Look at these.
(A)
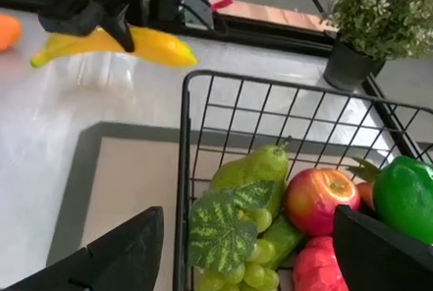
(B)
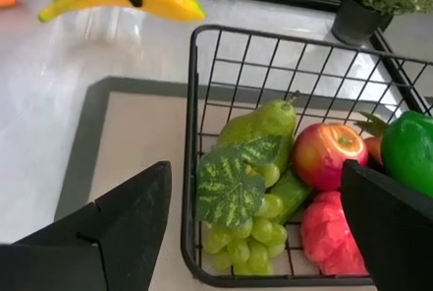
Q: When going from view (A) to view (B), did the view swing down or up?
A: Down.
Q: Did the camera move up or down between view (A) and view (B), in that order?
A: Down.
